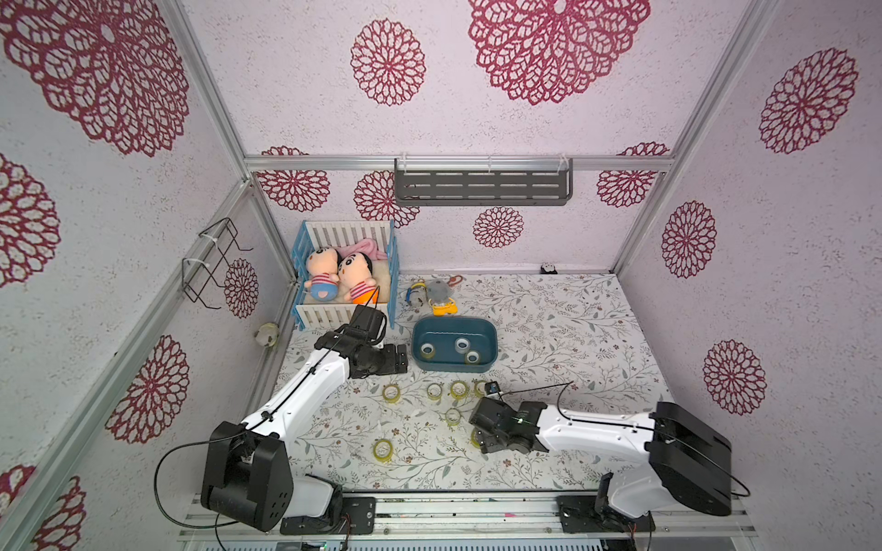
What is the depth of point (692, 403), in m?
0.91
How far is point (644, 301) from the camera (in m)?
1.14
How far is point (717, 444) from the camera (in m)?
0.47
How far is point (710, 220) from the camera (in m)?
0.86
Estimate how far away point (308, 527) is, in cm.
74.1
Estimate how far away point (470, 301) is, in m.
1.16
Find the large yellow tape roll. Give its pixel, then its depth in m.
(391, 393), 0.947 m
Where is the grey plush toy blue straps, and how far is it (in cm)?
(416, 294), 111.2 cm
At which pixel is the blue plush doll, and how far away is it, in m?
(323, 263), 1.074 m
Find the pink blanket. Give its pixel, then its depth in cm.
(369, 246), 112.6 cm
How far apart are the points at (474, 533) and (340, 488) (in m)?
0.31
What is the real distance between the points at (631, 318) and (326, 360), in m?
0.98
